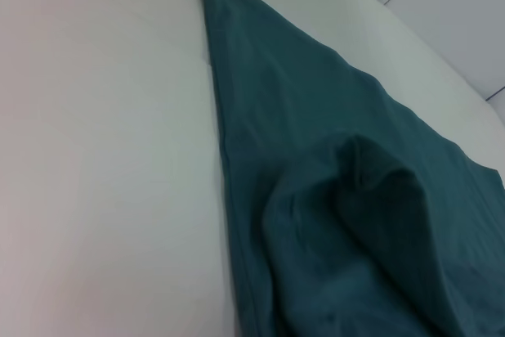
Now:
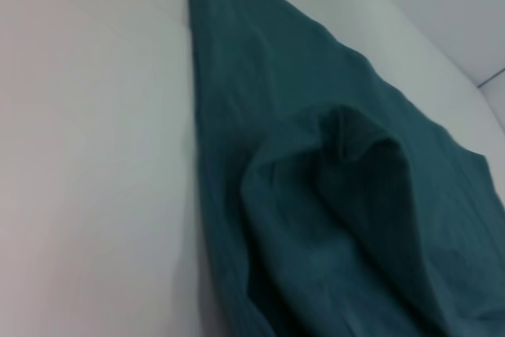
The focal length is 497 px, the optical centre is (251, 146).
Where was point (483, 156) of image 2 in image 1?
[495, 171]
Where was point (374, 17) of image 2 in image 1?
[382, 37]
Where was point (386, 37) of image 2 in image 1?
[394, 56]
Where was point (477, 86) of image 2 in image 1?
[486, 99]
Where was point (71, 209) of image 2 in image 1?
[115, 248]
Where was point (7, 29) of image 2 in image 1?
[49, 78]
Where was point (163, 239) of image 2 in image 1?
[198, 271]
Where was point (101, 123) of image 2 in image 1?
[137, 163]
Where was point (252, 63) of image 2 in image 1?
[270, 93]
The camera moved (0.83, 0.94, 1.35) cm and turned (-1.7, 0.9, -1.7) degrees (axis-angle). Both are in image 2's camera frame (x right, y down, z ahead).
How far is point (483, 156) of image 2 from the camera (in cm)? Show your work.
Same point in image 1: (495, 171)
Lens distortion: small
With the camera's turn undone = (495, 171) rotated by (1.7, -0.9, 1.7) degrees = (484, 163)
Shift in y = 163 - 156 = 7 px, too small to triangulate
Depth ~ 69.0 cm
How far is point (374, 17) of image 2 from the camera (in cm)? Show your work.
Same point in image 1: (382, 37)
Lens distortion: small
With the camera's turn undone = (382, 37) rotated by (1.7, -0.9, 1.7) degrees = (378, 26)
Shift in y = 26 - 17 = 9 px, too small to triangulate
Depth ~ 75.9 cm
